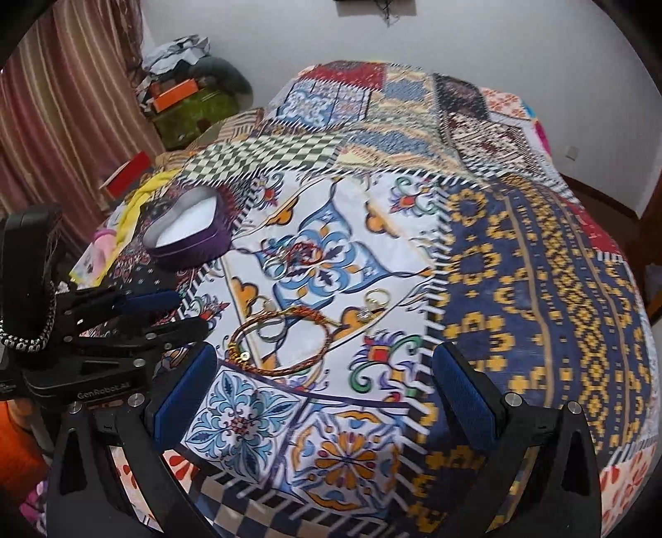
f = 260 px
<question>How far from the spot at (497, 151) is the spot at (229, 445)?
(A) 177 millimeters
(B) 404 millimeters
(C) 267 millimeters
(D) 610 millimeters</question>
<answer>(D) 610 millimeters</answer>
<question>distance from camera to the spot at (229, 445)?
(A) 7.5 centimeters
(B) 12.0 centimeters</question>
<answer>(B) 12.0 centimeters</answer>
